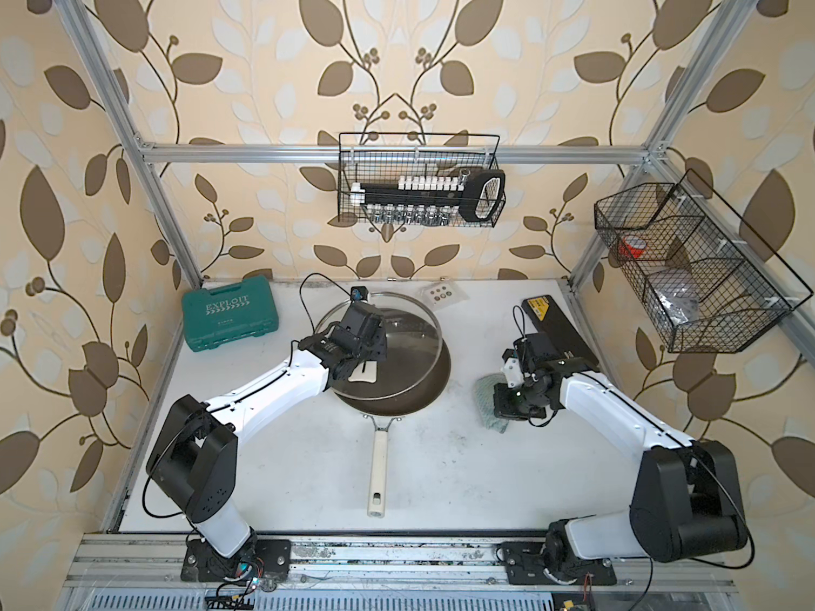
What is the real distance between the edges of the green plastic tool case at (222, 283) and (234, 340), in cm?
19.3
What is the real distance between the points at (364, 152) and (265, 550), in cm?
86.4
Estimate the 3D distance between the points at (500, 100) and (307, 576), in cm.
103.7
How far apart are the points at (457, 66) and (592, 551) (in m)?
0.906
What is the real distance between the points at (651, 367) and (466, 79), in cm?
78.9
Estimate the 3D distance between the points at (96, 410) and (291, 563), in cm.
50.5
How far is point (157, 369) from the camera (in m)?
1.076
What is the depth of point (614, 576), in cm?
73.5
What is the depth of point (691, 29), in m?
0.761
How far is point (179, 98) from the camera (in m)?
0.858
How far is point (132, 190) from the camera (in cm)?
93.8
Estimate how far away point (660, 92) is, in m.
0.845
